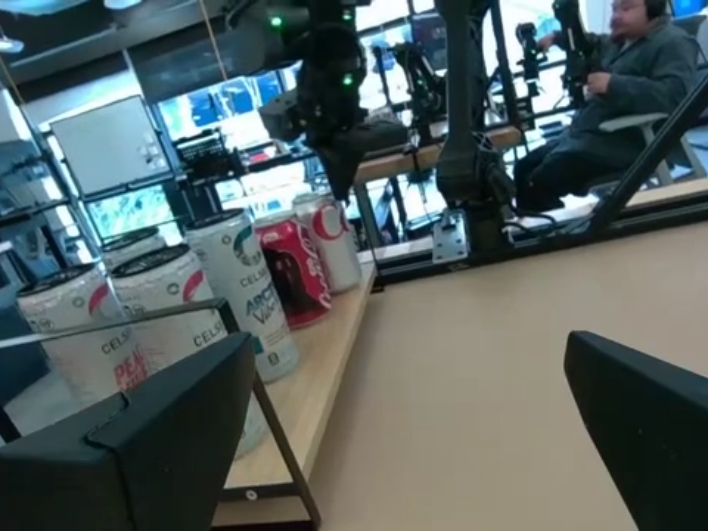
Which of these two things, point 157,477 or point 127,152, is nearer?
point 157,477

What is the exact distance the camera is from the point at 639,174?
24.75 inches

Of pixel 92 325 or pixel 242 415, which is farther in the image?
pixel 92 325

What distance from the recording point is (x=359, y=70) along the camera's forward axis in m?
0.467

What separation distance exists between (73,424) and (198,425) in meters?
0.020

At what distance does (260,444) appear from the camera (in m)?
0.353

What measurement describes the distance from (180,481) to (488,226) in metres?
0.652

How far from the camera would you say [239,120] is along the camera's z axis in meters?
4.327

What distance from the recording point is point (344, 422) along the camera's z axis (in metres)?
0.441

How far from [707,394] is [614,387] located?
0.017 meters

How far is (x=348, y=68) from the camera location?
1.512 feet

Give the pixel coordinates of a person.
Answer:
(629,74)

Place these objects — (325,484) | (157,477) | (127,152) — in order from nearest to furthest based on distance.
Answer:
(157,477) < (325,484) < (127,152)

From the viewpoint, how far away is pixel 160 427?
0.069m

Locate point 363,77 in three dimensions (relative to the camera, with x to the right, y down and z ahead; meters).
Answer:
(0.010, -0.186, 0.473)

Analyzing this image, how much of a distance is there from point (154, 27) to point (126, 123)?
34.46 inches

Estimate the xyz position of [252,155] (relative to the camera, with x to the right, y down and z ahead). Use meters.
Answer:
(-0.902, -0.984, 4.302)

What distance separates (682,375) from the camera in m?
0.079
